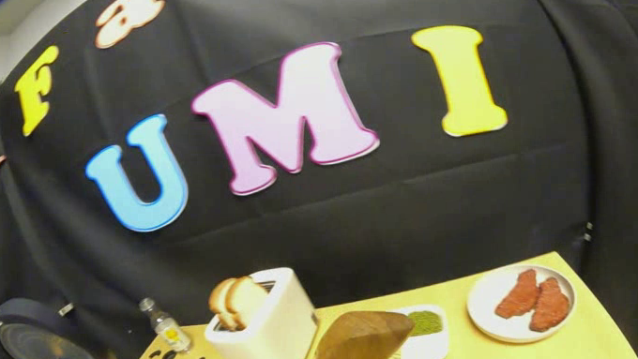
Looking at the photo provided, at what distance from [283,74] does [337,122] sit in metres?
0.18

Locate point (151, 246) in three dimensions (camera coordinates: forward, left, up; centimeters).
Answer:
(76.0, 48.9, -19.2)

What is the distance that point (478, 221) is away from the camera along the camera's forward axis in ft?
2.24

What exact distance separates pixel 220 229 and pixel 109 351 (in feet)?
1.46

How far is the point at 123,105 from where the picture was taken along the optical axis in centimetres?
67.7

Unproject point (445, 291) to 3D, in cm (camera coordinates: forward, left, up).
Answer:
(54.2, -26.3, -25.2)

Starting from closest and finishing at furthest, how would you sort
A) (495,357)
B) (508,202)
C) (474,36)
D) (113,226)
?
(495,357) < (474,36) < (508,202) < (113,226)

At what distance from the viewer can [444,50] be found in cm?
60.6

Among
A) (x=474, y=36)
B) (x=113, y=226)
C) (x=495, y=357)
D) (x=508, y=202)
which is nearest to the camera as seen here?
(x=495, y=357)

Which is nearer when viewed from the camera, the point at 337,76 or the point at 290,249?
the point at 337,76

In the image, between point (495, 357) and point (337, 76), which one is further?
point (337, 76)

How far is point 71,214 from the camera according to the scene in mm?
736

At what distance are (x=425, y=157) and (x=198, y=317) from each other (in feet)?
2.75

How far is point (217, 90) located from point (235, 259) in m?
0.49

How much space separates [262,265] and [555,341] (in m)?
0.70

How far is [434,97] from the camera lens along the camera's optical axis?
63.4 centimetres

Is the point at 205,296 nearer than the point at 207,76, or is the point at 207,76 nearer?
the point at 207,76

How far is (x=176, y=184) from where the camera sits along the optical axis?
2.353ft

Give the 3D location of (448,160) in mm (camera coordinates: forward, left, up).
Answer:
(662, -297, 61)

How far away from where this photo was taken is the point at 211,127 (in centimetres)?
68.2

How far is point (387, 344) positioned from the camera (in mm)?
84

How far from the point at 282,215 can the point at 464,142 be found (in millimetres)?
476

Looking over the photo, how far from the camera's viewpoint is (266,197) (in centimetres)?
71.2
